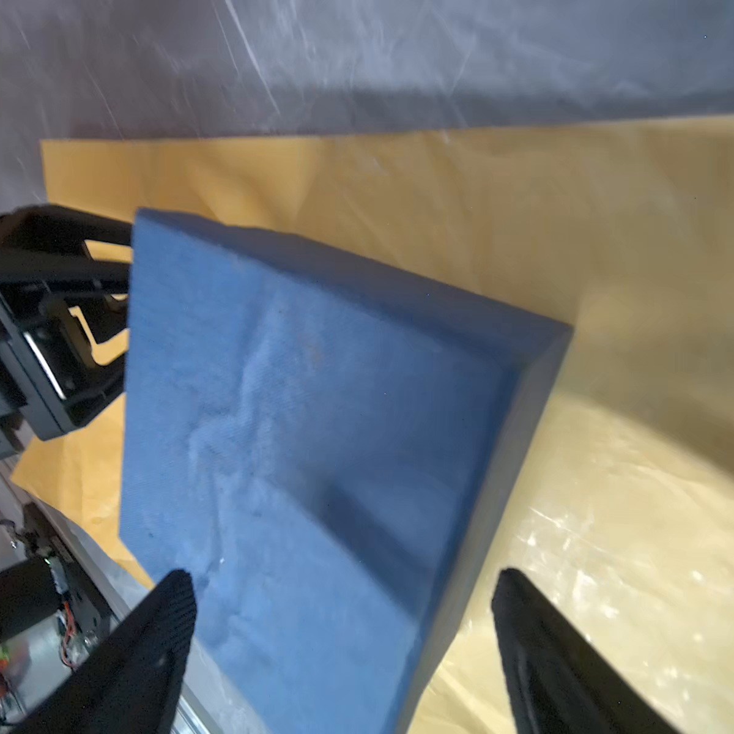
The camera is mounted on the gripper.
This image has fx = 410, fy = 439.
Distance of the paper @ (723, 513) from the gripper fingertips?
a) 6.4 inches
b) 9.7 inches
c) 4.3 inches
c
